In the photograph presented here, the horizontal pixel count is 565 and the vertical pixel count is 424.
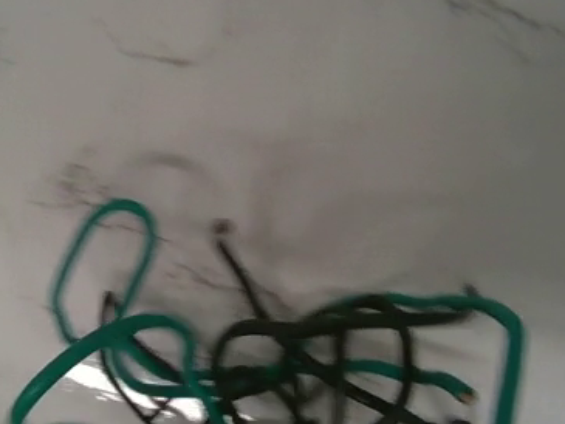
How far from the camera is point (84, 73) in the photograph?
0.480 feet

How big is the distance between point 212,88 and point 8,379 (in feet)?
0.32

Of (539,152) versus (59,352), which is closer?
(539,152)

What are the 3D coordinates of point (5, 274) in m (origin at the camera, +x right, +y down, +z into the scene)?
(-0.075, 0.017, 0.157)

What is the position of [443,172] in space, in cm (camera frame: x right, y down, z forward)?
(3.3, -0.8, 13.2)

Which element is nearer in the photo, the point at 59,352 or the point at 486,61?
the point at 486,61

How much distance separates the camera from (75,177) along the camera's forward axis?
0.15 m

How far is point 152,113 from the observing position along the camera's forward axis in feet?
0.47

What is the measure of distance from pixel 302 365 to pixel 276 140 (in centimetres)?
5.2

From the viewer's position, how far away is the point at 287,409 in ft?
0.47

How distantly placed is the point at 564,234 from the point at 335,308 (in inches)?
1.92

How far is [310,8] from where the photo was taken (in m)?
0.13

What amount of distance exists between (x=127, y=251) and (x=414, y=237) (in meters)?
0.07

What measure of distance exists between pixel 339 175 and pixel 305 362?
4.3 centimetres

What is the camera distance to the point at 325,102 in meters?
0.14

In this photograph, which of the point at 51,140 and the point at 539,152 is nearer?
the point at 539,152

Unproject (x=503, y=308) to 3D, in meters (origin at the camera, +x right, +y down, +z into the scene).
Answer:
(0.046, 0.020, 0.132)

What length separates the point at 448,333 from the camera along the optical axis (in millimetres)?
135

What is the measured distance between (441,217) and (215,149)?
52 mm

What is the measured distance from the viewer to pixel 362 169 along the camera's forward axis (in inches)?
5.32

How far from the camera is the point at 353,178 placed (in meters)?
0.14
